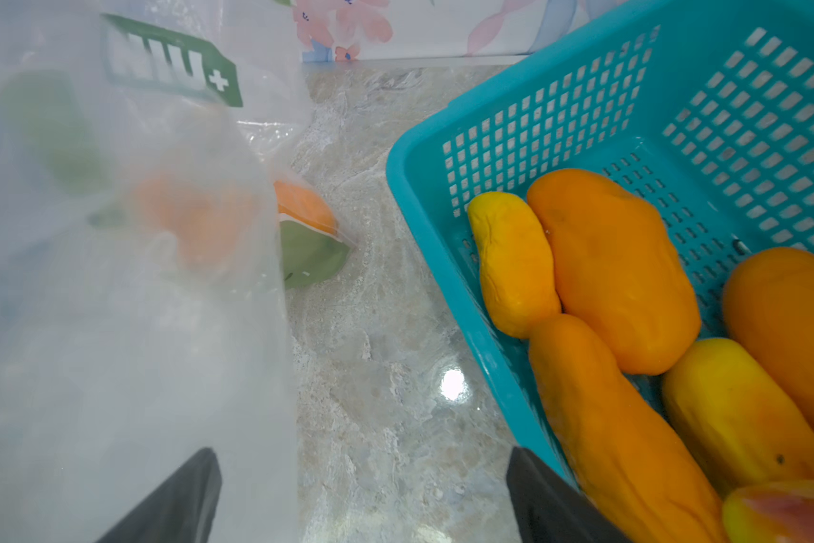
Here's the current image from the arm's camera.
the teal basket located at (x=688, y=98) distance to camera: 25.4 centimetres
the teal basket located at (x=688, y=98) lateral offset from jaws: Right 25.2 centimetres
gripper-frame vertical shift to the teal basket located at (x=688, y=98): Up 9.6 centimetres
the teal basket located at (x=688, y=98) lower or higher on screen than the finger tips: Higher
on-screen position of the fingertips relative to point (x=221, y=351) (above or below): Below
